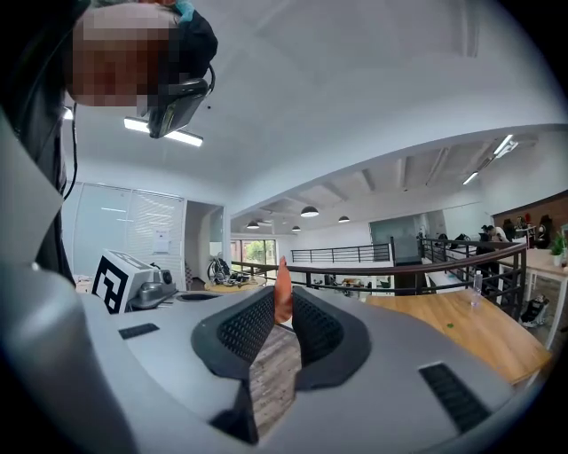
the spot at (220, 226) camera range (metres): 2.83
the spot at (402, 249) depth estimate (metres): 4.60
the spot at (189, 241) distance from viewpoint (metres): 4.30
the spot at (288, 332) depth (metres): 1.50
